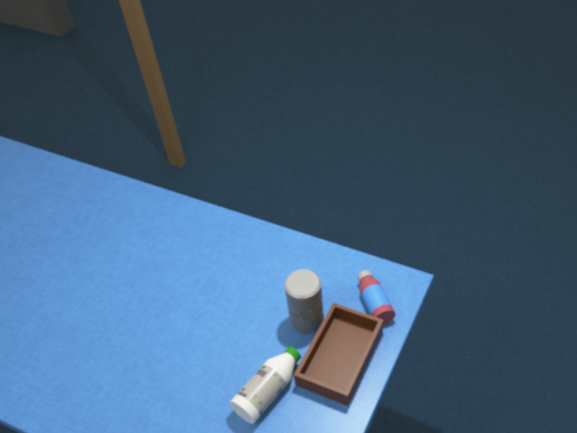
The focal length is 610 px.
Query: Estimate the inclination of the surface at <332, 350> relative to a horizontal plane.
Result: roughly 0 deg
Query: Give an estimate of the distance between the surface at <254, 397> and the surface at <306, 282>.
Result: roughly 22 centimeters
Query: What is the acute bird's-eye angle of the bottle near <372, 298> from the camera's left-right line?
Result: roughly 74 deg
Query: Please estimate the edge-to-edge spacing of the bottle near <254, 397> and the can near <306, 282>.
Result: roughly 5 centimeters
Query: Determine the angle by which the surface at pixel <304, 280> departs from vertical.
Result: roughly 90 deg
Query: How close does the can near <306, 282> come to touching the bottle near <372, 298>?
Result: roughly 8 centimeters
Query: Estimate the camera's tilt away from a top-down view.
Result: roughly 44 deg
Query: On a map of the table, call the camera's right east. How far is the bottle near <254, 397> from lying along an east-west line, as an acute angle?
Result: roughly 51 deg
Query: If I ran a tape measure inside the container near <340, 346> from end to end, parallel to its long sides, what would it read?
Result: roughly 15 centimeters
